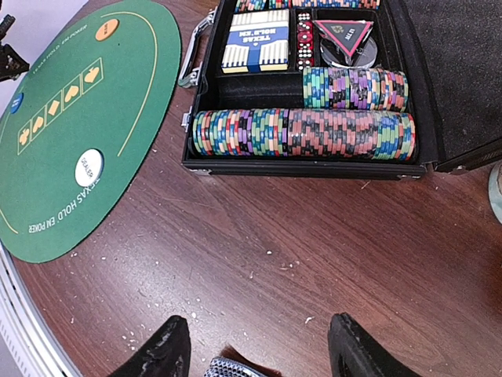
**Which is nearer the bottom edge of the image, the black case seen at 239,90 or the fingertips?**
The fingertips are nearer the bottom of the image than the black case seen at 239,90.

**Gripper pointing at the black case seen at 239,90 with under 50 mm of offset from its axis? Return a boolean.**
false

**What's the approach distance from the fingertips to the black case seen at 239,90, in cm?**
21.2 cm or so.

